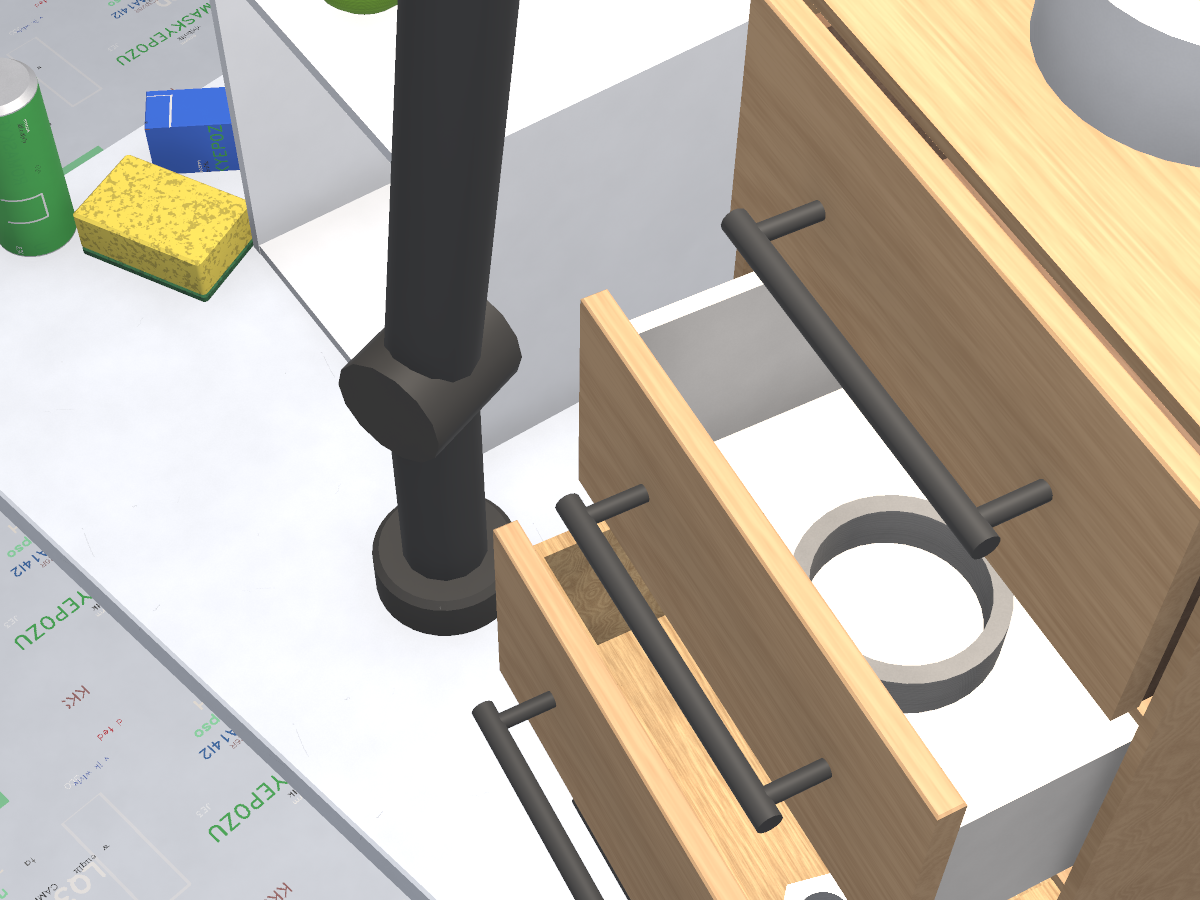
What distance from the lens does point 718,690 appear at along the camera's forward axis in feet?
2.690

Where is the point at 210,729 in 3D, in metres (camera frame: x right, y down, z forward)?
(-0.363, 0.260, 1.870)

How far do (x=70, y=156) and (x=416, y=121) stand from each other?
5.181ft

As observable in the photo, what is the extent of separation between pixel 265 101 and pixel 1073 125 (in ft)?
2.288

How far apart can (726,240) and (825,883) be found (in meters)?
0.470

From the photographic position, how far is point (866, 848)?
2.397 ft

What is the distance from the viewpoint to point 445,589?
44.73 inches

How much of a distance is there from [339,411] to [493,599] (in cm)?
18.7

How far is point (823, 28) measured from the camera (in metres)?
0.692

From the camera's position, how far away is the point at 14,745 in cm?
185.6

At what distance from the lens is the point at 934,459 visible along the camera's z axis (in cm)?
65.1

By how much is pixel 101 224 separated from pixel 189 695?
27.83 inches

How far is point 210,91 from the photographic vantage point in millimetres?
1361

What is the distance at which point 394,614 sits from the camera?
3.797ft

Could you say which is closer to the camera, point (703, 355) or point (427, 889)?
point (703, 355)

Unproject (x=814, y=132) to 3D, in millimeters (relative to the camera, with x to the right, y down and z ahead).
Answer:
(75, -111, 705)

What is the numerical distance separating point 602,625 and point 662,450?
226 millimetres

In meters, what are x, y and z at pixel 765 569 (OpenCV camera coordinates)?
(0.059, 0.043, 0.717)

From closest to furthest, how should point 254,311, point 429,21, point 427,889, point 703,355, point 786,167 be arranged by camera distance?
point 786,167, point 429,21, point 703,355, point 427,889, point 254,311

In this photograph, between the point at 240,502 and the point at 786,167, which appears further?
the point at 240,502

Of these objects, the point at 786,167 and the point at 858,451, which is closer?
the point at 786,167

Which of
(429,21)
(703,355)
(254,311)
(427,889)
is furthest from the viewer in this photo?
(254,311)

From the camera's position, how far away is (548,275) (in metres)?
1.149
